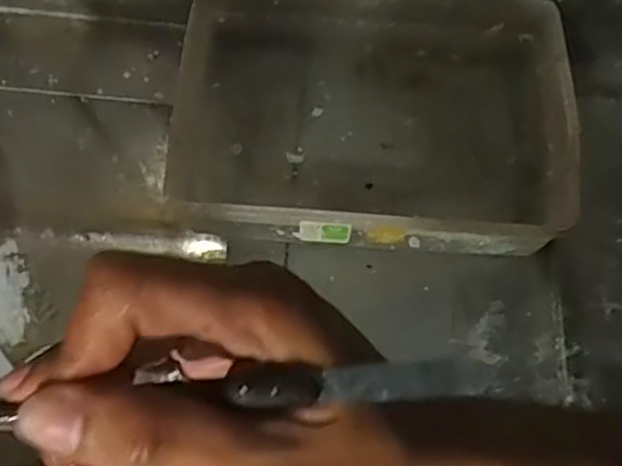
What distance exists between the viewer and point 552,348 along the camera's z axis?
443mm

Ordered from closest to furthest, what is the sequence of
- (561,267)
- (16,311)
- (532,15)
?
(561,267) < (532,15) < (16,311)

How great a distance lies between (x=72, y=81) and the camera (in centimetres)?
51.8

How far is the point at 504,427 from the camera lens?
22.2 cm

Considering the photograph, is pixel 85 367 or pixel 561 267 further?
pixel 561 267

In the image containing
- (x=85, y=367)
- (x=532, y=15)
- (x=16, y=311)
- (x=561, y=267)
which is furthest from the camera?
(x=16, y=311)

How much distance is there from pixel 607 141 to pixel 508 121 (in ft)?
0.245

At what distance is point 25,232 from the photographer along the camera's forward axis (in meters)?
0.792

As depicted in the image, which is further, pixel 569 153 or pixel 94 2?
pixel 94 2

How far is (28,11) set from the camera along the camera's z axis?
54.5 cm

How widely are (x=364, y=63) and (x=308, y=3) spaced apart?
0.066 m

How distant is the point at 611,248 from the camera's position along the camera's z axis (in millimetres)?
455

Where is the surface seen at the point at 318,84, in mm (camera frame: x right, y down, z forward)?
(6, -119, 514)

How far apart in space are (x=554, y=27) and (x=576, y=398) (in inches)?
10.59

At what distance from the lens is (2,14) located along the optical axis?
54.2cm

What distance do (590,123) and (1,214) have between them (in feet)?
2.172

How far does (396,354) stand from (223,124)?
0.217 metres

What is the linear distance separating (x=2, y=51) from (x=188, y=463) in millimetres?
474

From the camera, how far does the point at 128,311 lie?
0.161 m

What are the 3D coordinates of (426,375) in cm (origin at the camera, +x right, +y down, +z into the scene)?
(8.0, 9.9, 44.2)

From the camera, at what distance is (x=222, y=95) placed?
502 millimetres

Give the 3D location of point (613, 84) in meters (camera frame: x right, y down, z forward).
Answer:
(0.261, -0.128, 0.551)
